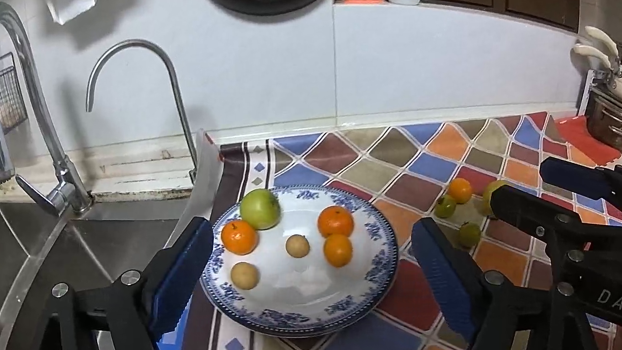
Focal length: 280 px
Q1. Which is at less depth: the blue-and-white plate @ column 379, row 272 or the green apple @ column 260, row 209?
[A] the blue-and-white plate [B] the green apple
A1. A

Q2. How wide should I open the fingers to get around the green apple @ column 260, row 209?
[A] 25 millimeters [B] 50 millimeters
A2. B

